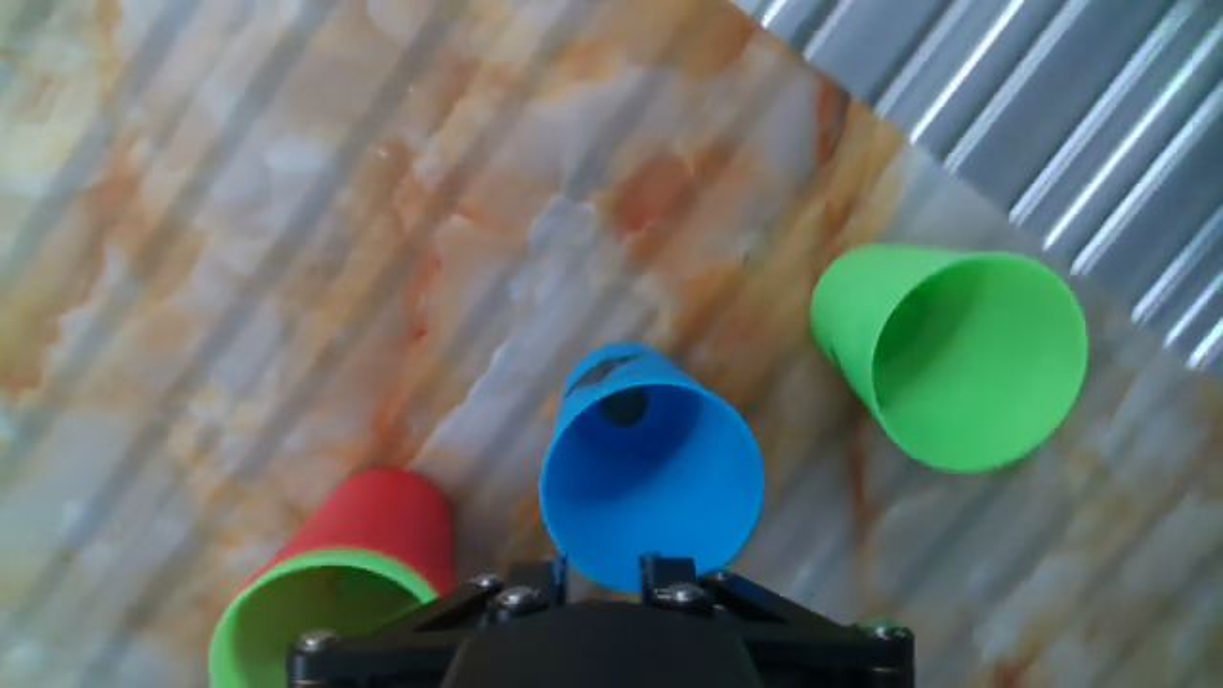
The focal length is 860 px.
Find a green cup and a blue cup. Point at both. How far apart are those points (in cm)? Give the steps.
Green cup: at (948, 331), depth ≈ 36.0 cm
Blue cup: at (652, 478), depth ≈ 36.1 cm
Difference in the image plane ≈ 13.8 cm
Depth difference = 36.1 - 36.0 = 0.1 cm
Distance = √(difference in the image plane² + depth difference²) = √(13.8² + 0.1²) = 13.8 cm
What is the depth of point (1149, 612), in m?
0.426
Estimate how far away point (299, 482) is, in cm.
36.7
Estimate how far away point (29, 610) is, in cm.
36.7
